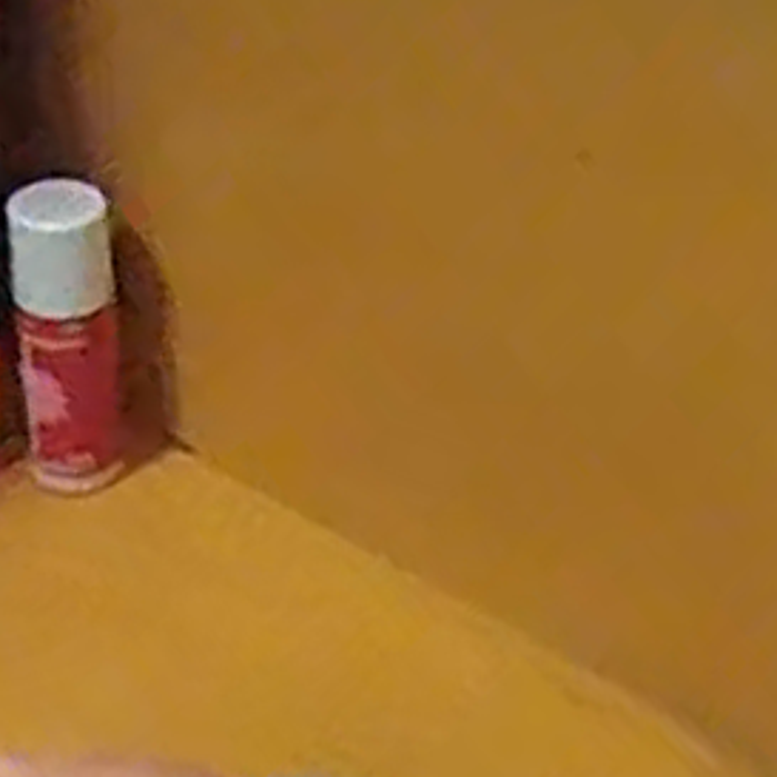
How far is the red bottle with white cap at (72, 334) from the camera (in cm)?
62.8
